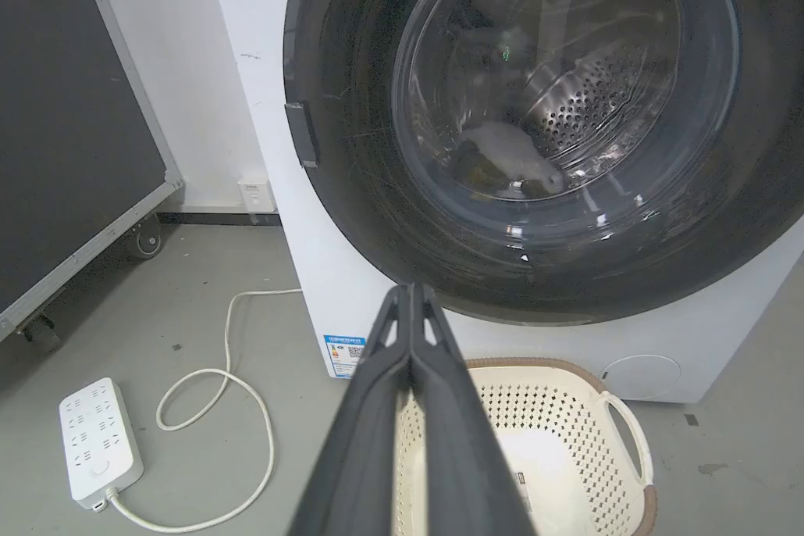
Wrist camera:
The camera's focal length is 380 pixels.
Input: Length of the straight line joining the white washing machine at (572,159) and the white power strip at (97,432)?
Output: 0.838m
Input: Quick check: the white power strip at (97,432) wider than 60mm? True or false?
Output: true
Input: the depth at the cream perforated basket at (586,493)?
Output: 0.508m
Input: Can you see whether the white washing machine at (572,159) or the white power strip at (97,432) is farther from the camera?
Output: the white power strip
